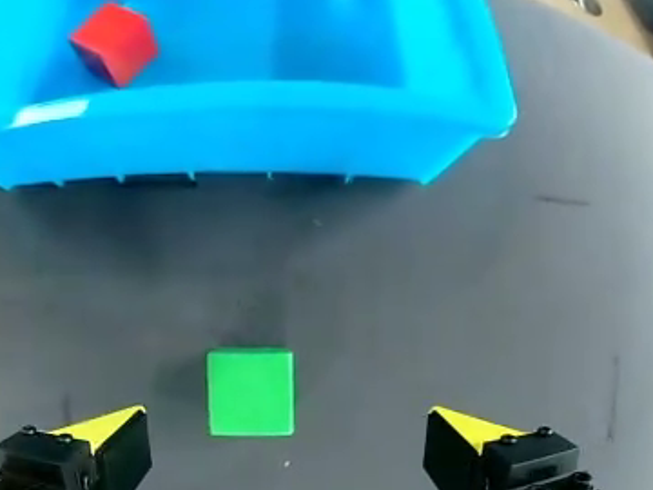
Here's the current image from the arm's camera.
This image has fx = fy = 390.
please estimate depth for the green cube @ <249, 394>
Use millimetres. Roughly is fine.
122

Using depth, how far is the red cube @ <111, 42> from the green cube @ <249, 394> (millimetres)? Roughly is fine.
166

Which is closer: the red cube @ <111, 42>, the surface at <136, 429>?
surface at <136, 429>

What's the depth to the surface at <167, 389> (millimetres)? Roughly is fine.
145

What's the distance to the surface at <358, 218> from the camera position (millimetres)? Roughly is fine.
171

Let me check the distance from the surface at <136, 429> to the surface at <167, 389>. Use millimetres. Roughly is fine.
60

What's farther from the viewpoint: the surface at <390, 187> or the surface at <318, 472>?
surface at <390, 187>

